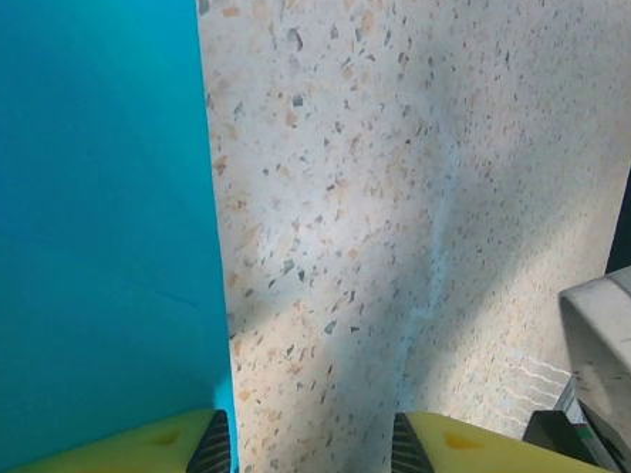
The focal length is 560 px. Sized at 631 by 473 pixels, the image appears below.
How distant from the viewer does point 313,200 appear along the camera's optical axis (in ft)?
0.36

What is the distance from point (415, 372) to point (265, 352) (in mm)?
86

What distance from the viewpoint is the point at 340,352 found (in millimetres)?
136

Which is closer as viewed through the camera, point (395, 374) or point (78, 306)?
point (78, 306)

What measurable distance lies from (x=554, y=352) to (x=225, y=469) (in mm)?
378

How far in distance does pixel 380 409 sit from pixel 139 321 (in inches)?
4.18

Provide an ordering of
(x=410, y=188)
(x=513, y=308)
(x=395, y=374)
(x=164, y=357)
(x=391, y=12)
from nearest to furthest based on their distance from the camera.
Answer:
(x=164, y=357), (x=391, y=12), (x=410, y=188), (x=395, y=374), (x=513, y=308)

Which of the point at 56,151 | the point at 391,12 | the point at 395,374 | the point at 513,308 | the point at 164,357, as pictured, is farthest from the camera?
the point at 513,308

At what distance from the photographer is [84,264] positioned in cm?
6.9

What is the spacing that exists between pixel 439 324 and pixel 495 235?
0.161 ft

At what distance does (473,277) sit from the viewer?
20.8 centimetres

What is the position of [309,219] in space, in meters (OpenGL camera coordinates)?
(-0.001, 0.003, -0.111)

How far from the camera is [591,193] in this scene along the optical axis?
37.6 centimetres

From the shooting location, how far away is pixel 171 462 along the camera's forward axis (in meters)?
0.07

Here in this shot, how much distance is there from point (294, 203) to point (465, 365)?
5.96 inches

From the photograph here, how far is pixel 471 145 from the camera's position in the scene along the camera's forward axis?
6.80 inches

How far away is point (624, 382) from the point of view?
99 millimetres

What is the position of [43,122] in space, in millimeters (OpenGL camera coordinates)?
(-30, 13, -60)

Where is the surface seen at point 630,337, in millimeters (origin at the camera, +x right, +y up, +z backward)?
(55, -18, -97)

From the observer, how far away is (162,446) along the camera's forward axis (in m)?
0.07

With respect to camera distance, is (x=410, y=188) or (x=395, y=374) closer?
(x=410, y=188)

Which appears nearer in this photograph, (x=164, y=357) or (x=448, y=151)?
(x=164, y=357)

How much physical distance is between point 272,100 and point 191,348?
0.142ft
